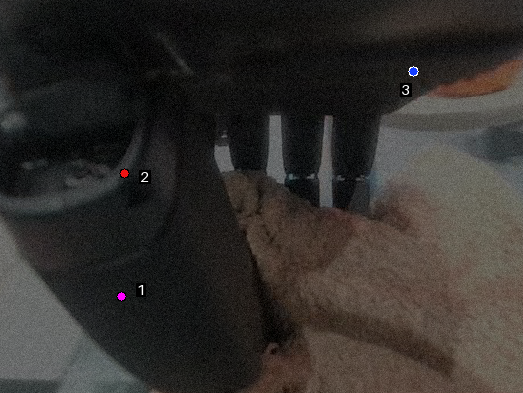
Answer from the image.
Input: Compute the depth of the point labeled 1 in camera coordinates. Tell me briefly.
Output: That's 5.7 centimeters.
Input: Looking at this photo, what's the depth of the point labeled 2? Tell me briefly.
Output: Estimated at 4.8 centimeters.
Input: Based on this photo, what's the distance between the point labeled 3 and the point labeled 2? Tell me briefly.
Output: Just about 5.1 centimeters.
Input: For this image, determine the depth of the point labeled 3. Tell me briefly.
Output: Looks like 5.9 centimeters.
